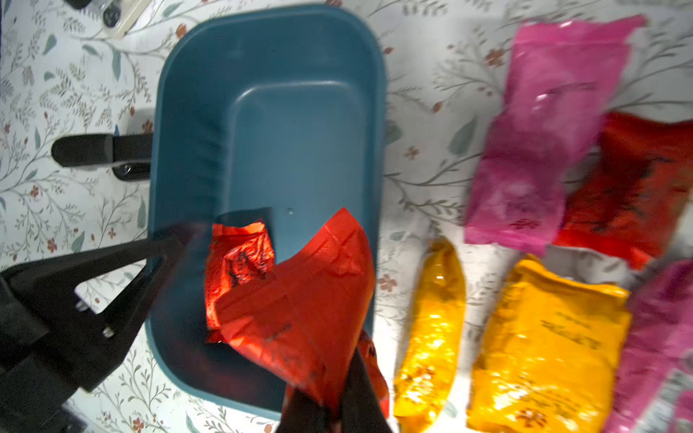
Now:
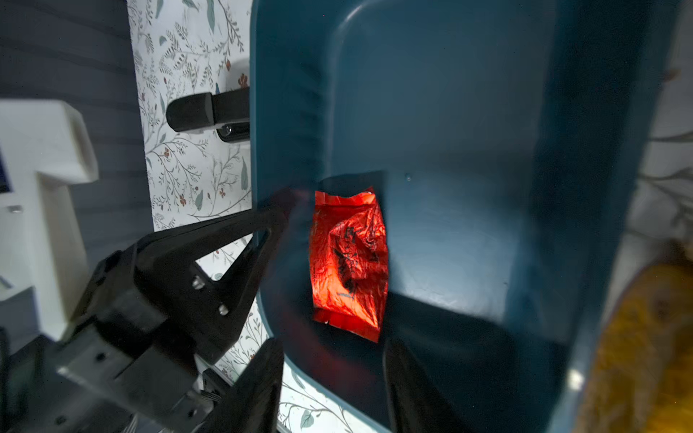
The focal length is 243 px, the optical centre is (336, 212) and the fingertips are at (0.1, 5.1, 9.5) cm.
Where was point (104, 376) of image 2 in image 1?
out of view
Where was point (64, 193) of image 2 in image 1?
out of view
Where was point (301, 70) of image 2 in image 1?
[204, 126]
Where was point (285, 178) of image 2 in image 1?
[184, 212]
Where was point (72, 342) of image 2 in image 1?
out of view
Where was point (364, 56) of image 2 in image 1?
[256, 122]
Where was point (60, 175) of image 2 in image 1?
out of view
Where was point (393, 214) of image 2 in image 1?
[280, 241]
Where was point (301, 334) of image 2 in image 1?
[194, 357]
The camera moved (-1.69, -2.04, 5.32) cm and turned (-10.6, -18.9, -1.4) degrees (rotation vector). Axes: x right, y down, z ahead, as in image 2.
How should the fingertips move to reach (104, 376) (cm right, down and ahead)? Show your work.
In image 1: out of view, so can't triangulate
Depth ≈ 9.1 cm
Right of the camera ≈ -8.7 cm
Down from the camera ≈ 5.7 cm
Offset = (right, down, depth) - fingertips = (-8.7, 5.7, 9.1) - (0.1, 5.1, 9.5) = (-8.8, 0.6, -0.4) cm
Between the fingers? no
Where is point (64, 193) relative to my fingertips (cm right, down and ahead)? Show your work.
In image 1: out of view, so can't triangulate
Depth ≈ 10.4 cm
Right of the camera = (x - centre x) * depth / focal length = (64 - 336) * 10.4 / 243 = -11.6 cm
Down from the camera = (y - centre y) * depth / focal length = (193 - 212) * 10.4 / 243 = -0.8 cm
Offset = (right, down, depth) - fingertips = (-11.6, -0.8, 10.4) - (0.1, 5.1, 9.5) = (-11.7, -5.9, 0.9) cm
Between the fingers? no
